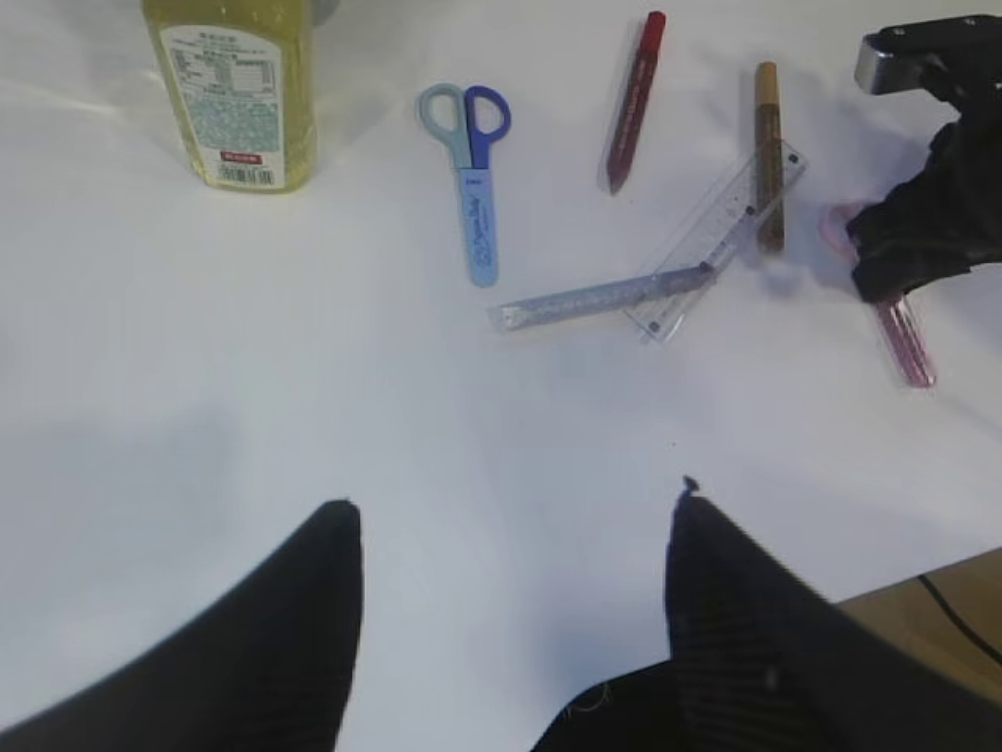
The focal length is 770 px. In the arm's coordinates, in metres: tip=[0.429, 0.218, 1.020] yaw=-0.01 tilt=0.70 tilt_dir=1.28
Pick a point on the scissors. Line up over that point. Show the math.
Scissors: pixel (467, 141)
Where the gripper would land: (385, 575)
Gap right in the image ≈ 0.035 m
Gap up in the image ≈ 0.235 m
Image right, in the arm's axes = (cos(yaw), sin(yaw)) = (cos(-0.01), sin(-0.01)) = (1.000, -0.010)
Image up, in the arm's axes = (-sin(yaw), cos(yaw)) = (0.010, 1.000)
Move = gap right × image right + gap up × image up = 0.035 × (1.000, -0.010) + 0.235 × (0.010, 1.000) = (0.037, 0.235) m
Target = tip + move = (0.429, 0.218) + (0.037, 0.235) = (0.466, 0.453) m
Length of the move = √(0.037² + 0.235²) = 0.238 m
Lined up already (within 0.02 m)? 0.238 ≥ 0.02, so no
